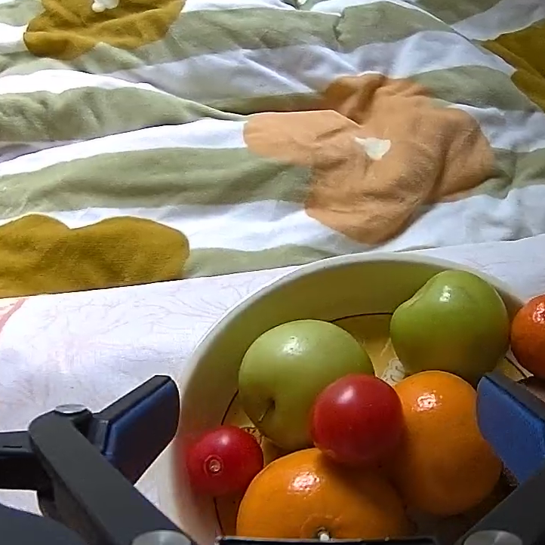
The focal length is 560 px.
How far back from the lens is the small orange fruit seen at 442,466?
7.6in

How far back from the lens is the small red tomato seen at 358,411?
7.2in

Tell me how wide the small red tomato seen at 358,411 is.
1.3in

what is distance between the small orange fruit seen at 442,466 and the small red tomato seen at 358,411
1.7in

